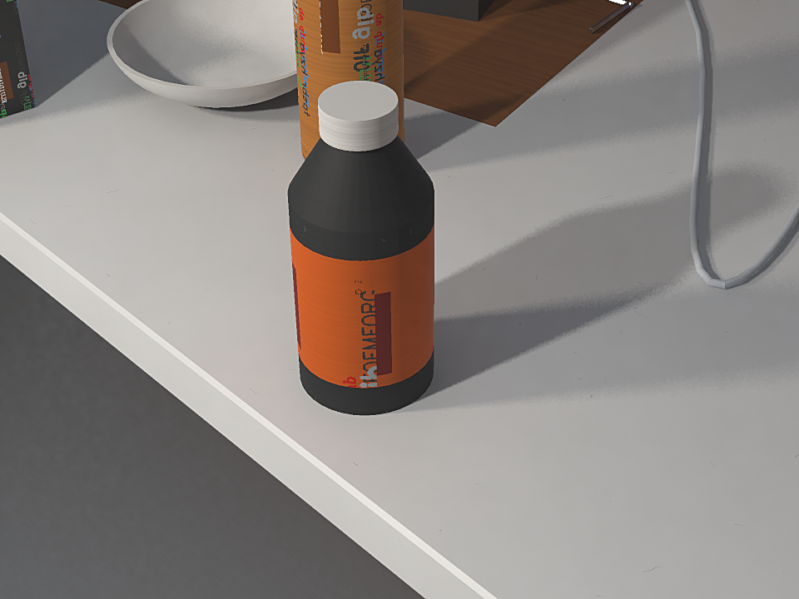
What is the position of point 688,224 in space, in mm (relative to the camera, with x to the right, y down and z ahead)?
(140, -36, 725)

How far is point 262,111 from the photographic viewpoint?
2.675 feet

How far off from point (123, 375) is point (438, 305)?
3.844 feet

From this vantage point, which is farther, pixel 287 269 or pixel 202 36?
pixel 202 36

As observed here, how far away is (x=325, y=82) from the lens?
725 millimetres

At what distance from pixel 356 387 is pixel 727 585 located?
0.17 metres

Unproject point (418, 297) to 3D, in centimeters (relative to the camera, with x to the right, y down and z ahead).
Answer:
(0.7, -0.1, 59.4)

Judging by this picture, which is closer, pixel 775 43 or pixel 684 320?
pixel 684 320

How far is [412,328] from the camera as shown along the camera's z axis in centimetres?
60.0

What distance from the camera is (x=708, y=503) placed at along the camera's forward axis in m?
0.58

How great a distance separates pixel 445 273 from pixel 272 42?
0.780ft

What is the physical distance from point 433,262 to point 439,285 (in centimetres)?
9.0

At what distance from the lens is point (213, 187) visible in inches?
29.77

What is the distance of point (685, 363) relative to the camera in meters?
0.64

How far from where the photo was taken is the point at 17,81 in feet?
2.65

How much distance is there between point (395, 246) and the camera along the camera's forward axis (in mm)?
571

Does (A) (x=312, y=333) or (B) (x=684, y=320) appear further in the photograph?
(B) (x=684, y=320)
